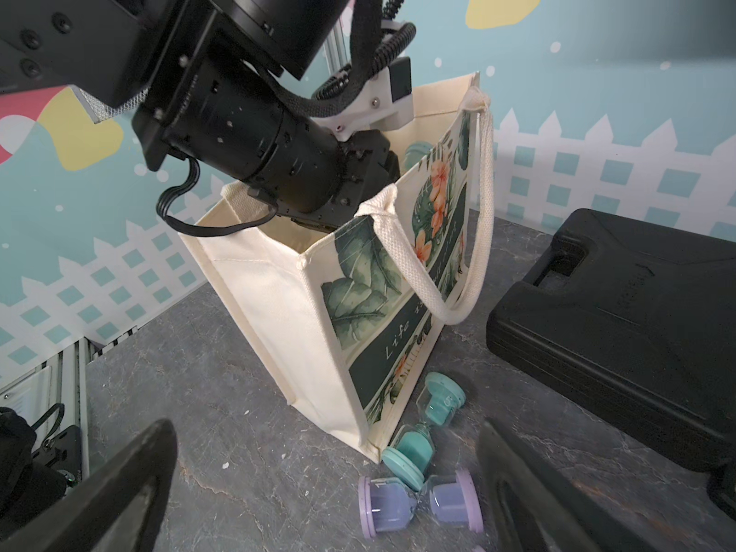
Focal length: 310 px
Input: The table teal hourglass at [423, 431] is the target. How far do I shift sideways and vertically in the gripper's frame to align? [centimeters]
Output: Right 10.0 centimeters, then down 20.4 centimeters
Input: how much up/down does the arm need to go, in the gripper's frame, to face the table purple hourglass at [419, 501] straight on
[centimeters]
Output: Down 22.8 centimeters
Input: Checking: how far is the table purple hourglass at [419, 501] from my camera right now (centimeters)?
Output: About 29.2 centimeters
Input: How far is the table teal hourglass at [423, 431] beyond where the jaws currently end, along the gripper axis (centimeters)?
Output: About 15.9 centimeters
